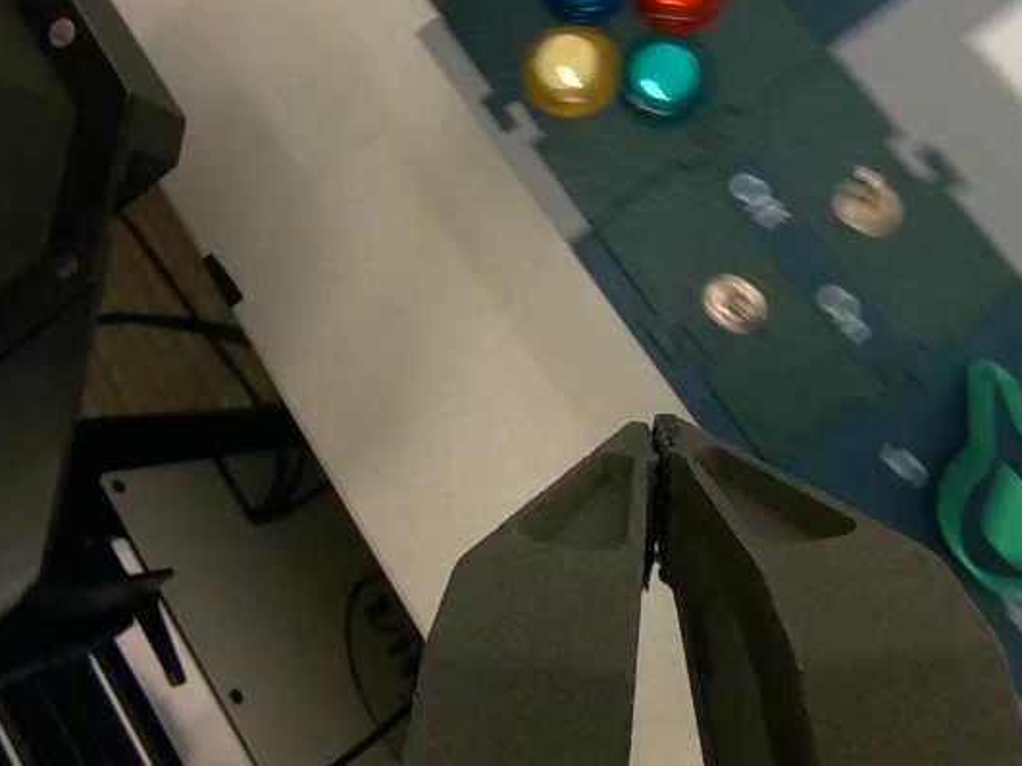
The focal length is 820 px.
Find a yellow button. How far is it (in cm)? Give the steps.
Position in the image: (574, 72)
Edge pixels: (572, 29), (572, 118)
Size in the image = 118 - 29 = 89 px
Physical size: about 3.0 cm
Distance from the camera = focal length * physical size / size in the image = 820 * 3.0 / 89 = 27.6 cm
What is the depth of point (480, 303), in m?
0.377
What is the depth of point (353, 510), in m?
0.380
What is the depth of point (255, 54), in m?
0.410
